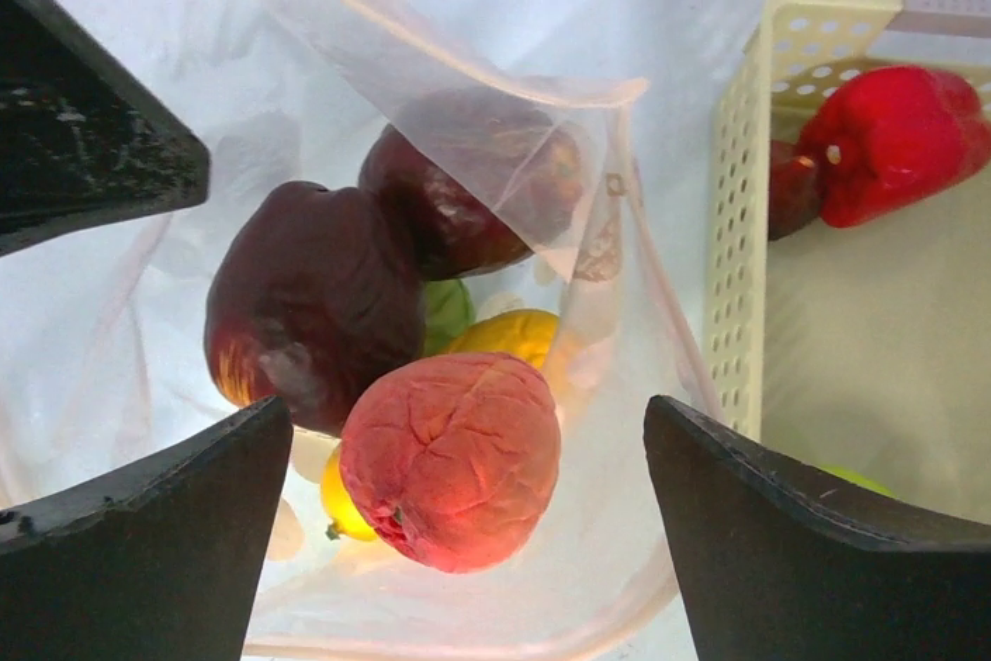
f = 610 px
the pale yellow latticed basket vs the red wrinkled fruit farther	The pale yellow latticed basket.
the red pepper z-depth	11 inches.
